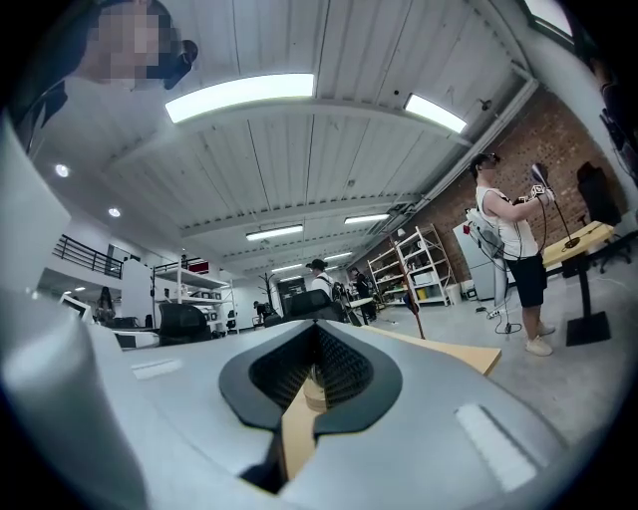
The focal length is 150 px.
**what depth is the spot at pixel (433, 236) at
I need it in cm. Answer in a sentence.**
The spot at pixel (433, 236) lies at roughly 293 cm from the camera.

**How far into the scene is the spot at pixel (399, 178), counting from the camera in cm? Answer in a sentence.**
Along the camera's viewing axis, the spot at pixel (399, 178) is 232 cm out.

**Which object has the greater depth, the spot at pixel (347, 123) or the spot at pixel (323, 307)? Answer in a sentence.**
Of the pair the spot at pixel (347, 123) and the spot at pixel (323, 307), the one farther out is the spot at pixel (347, 123).

